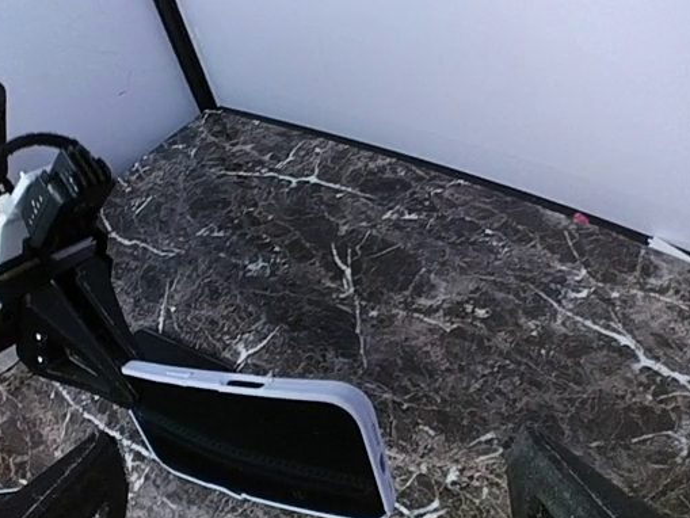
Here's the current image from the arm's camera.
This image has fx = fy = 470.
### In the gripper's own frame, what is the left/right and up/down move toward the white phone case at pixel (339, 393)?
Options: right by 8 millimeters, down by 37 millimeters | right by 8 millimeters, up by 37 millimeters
right by 8 millimeters, down by 37 millimeters

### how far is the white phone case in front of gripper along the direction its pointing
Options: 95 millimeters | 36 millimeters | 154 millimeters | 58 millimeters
58 millimeters

